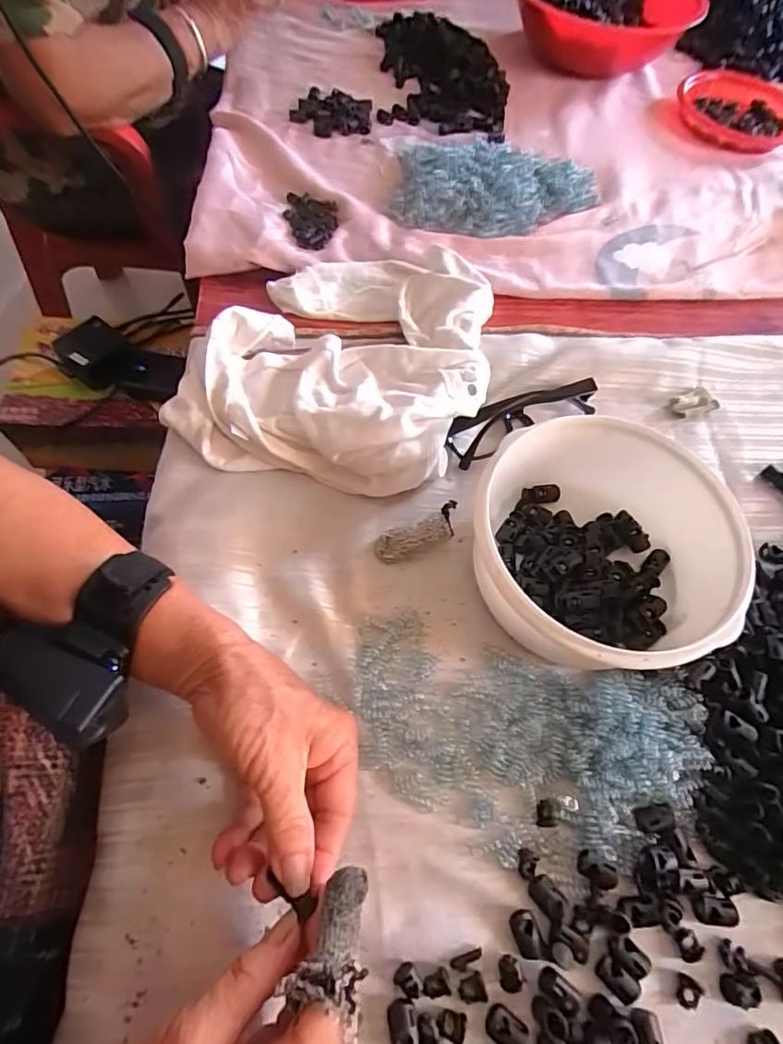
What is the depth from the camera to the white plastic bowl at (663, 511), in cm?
33.5
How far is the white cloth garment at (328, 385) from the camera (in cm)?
42.5
